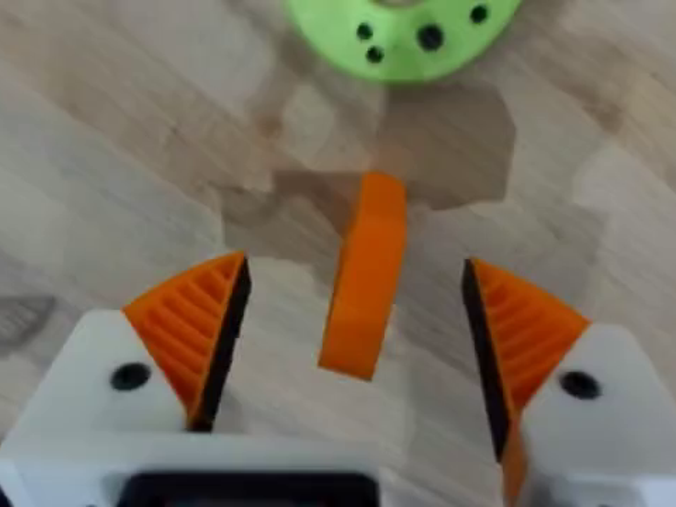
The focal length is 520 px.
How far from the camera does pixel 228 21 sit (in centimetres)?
20.6

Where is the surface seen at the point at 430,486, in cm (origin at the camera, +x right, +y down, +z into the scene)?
(6.0, 15.1, 33.6)

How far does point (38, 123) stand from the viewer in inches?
9.27

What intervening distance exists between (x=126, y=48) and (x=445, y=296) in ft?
0.61

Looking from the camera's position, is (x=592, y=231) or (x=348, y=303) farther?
(x=592, y=231)

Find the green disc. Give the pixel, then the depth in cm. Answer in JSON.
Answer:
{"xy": [407, 33], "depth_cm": 18.4}

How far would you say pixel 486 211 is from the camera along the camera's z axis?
23.7 centimetres

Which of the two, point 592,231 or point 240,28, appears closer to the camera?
point 240,28

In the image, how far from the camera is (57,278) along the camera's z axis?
0.919ft

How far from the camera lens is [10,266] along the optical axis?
0.28 metres

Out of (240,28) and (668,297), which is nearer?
(240,28)

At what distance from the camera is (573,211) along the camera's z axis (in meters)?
0.23

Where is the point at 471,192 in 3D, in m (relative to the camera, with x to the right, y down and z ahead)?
(0.060, -0.028, 0.233)

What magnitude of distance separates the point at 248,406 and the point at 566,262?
0.20 metres

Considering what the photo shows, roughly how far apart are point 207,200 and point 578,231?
0.17 meters

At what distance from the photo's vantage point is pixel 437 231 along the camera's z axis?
24.5 cm

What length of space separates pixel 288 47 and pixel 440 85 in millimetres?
64

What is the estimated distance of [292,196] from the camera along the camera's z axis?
24.2cm
